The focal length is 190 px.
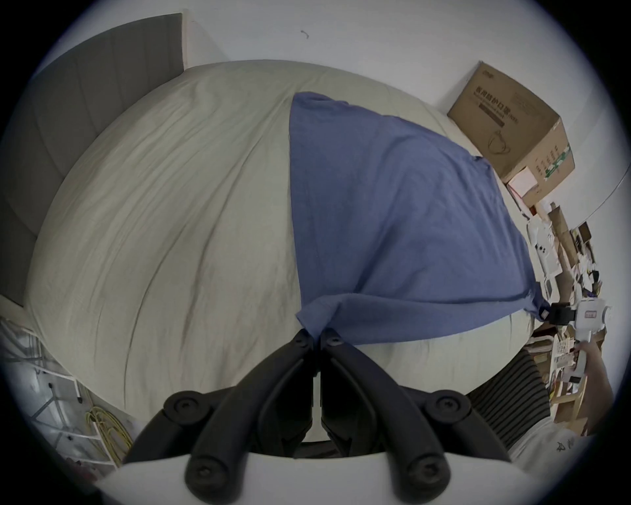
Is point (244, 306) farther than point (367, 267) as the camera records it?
No

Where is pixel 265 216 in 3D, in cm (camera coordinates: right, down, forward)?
(-4.9, -3.6, 17.5)

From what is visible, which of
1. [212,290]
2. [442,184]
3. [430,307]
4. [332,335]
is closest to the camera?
[332,335]

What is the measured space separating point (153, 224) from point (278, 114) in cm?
26.4

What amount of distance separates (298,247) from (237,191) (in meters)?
0.09

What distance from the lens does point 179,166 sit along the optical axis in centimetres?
18.0

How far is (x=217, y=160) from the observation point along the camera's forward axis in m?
0.19

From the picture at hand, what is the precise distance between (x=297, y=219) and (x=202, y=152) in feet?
0.55

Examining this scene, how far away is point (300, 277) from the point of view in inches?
6.21

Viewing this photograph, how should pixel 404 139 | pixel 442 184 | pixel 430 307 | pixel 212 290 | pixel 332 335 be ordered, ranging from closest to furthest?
pixel 332 335, pixel 212 290, pixel 430 307, pixel 442 184, pixel 404 139

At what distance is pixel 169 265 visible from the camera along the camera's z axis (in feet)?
0.44

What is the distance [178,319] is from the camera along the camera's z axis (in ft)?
0.39

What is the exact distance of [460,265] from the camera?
199 mm

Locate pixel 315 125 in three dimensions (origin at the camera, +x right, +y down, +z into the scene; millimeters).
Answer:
(-1, -214, 265)

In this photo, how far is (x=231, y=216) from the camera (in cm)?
16.7

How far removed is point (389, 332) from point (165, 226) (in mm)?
237

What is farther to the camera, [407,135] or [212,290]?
[407,135]

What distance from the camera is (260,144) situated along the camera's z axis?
21.9 cm

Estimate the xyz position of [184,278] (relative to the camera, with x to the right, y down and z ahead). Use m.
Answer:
(-0.113, 0.022, 0.134)

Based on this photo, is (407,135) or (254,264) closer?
(254,264)

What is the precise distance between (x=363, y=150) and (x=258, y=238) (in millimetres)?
210

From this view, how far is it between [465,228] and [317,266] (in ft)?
0.82

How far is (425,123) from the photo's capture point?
44.7 cm
